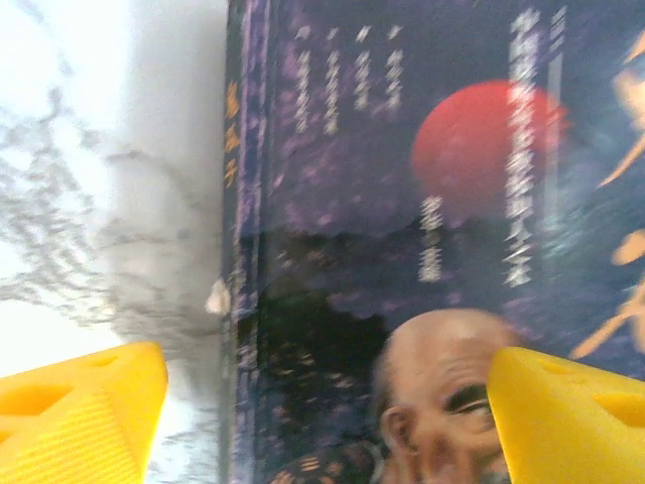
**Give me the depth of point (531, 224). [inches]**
3.7

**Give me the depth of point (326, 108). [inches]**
3.6

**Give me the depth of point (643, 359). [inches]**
3.9

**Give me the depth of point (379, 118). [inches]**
3.6

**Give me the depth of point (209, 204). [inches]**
5.0

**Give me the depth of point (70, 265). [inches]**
4.2

